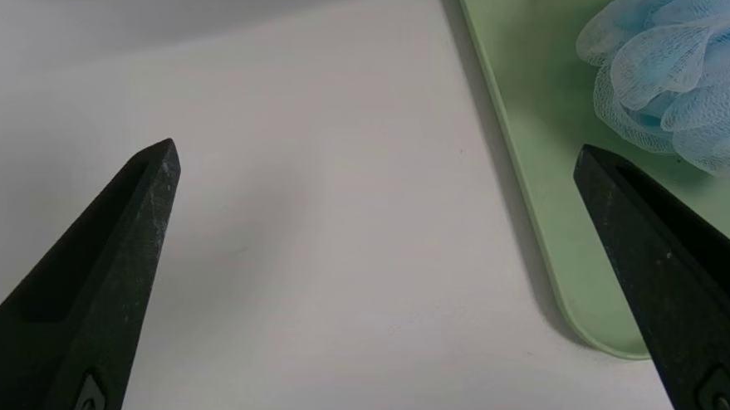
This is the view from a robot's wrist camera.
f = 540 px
In this image, the depth of the spot at pixel x=162, y=41 is roughly 29.0 cm.
The spot at pixel x=92, y=26 has a depth from the camera of 29.0 cm.
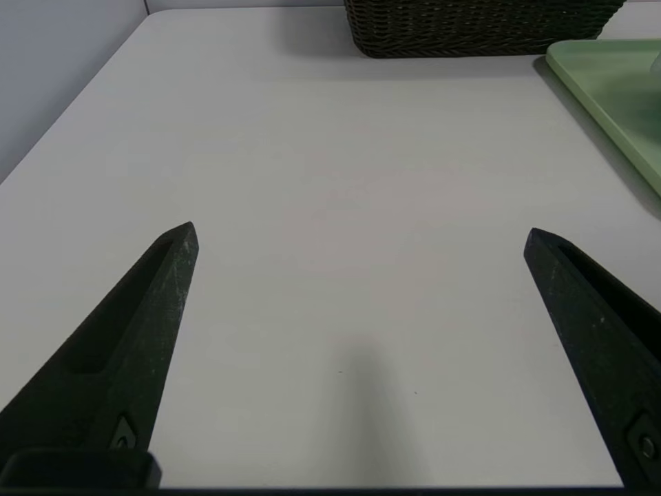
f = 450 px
In this image, the depth of the spot at pixel x=160, y=25 is roughly 51.7 cm.
The spot at pixel x=235, y=445 has a depth from the camera of 17.2 cm.
